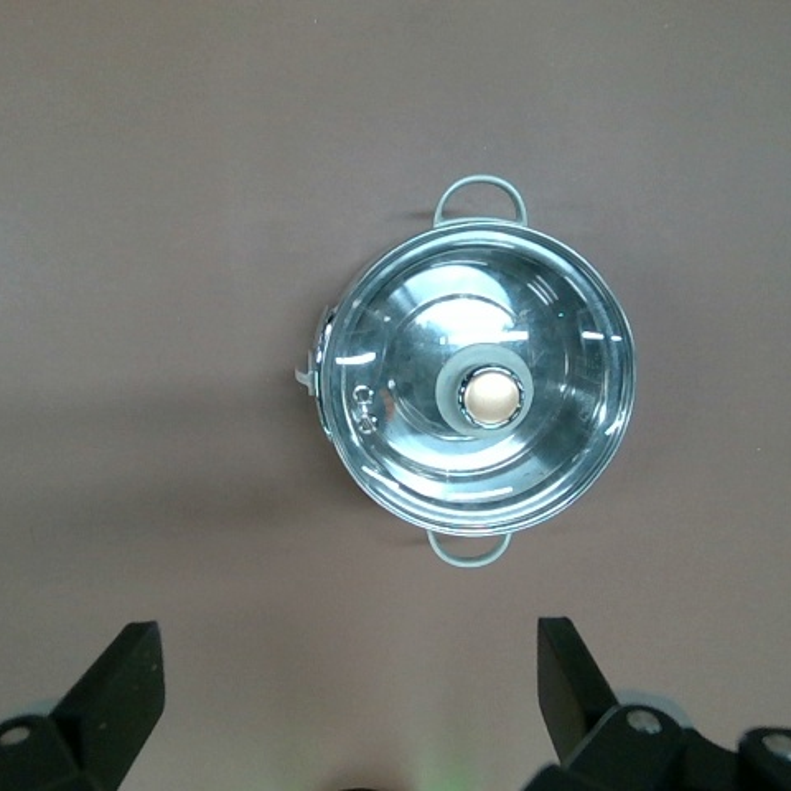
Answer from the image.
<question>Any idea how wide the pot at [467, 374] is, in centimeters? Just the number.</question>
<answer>23.8</answer>
